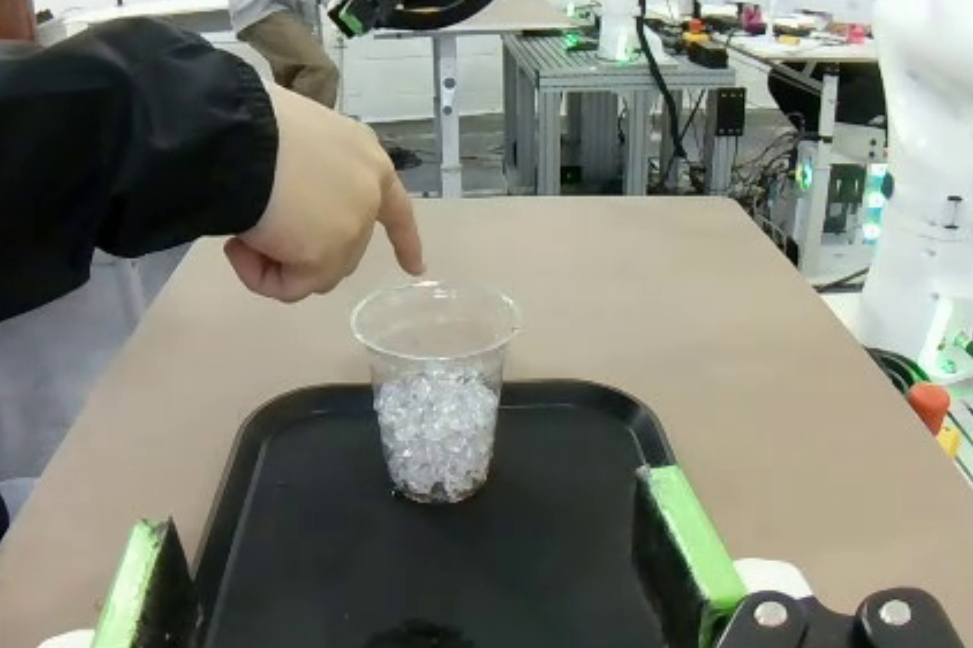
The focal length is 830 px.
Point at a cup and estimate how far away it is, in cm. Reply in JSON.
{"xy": [436, 390], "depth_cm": 42.0}
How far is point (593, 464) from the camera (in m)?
0.492
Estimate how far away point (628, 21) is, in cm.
231.3
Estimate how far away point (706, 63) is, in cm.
234.0
